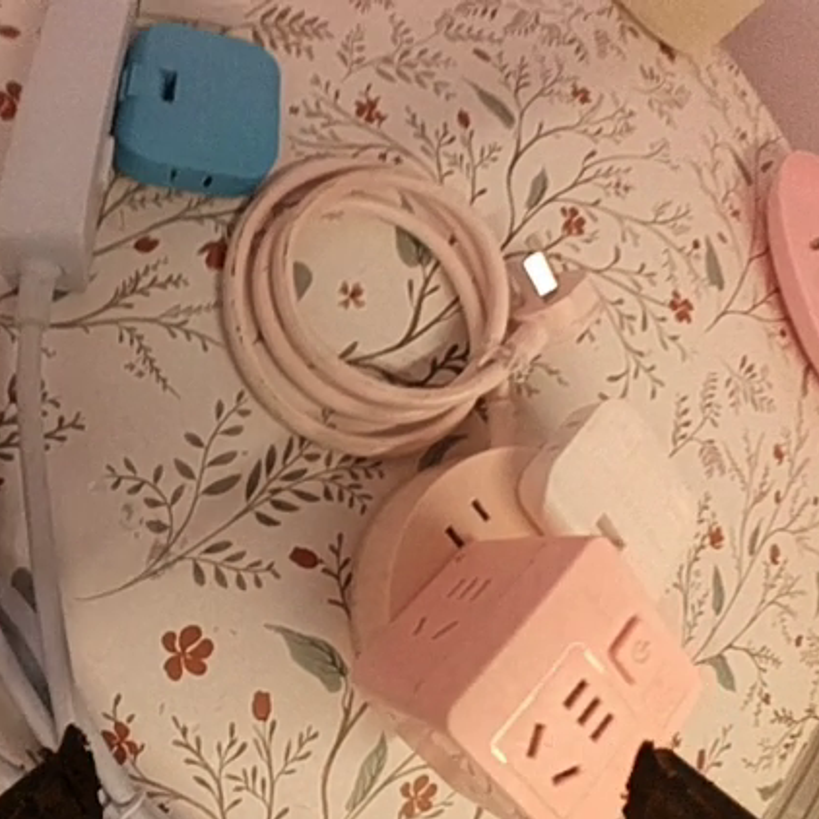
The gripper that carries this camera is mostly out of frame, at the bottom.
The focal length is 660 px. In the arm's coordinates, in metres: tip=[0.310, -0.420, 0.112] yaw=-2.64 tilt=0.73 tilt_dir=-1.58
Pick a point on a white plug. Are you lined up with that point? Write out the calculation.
White plug: pixel (602, 480)
Going straight down, the gripper lands at: (221, 685)
Offset right in the image ≈ 0.111 m
Offset up in the image ≈ 0.063 m
Image right, in the arm's axes = (cos(yaw), sin(yaw)) = (cos(-2.64), sin(-2.64)) = (-0.877, -0.481)
Image up, in the arm's axes = (-sin(yaw), cos(yaw)) = (0.481, -0.877)
Move = offset right * image right + offset up * image up = 0.111 * (-0.877, -0.481) + 0.063 * (0.481, -0.877) = (-0.067, -0.109) m
New position = tip + move = (0.310, -0.420) + (-0.067, -0.109) = (0.243, -0.529) m
Distance to move = sqrt((-0.067)^2 + (-0.109)^2) = 0.128 m
Lined up (within 0.02 m)? 0.128 >= 0.02, so no
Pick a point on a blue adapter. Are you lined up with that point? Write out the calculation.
Blue adapter: pixel (196, 127)
Going straight down, the gripper lands at: (221, 685)
Offset right in the image ≈ -0.021 m
Offset up in the image ≈ 0.178 m
Image right, in the arm's axes = (cos(yaw), sin(yaw)) = (cos(-2.64), sin(-2.64)) = (-0.877, -0.481)
Image up, in the arm's axes = (-sin(yaw), cos(yaw)) = (0.481, -0.877)
Move = offset right * image right + offset up * image up = -0.021 * (-0.877, -0.481) + 0.178 * (0.481, -0.877) = (0.104, -0.146) m
New position = tip + move = (0.310, -0.420) + (0.104, -0.146) = (0.414, -0.566) m
Distance to move = sqrt(0.104^2 + (-0.146)^2) = 0.179 m
Lined up (within 0.02 m)? 0.179 >= 0.02, so no
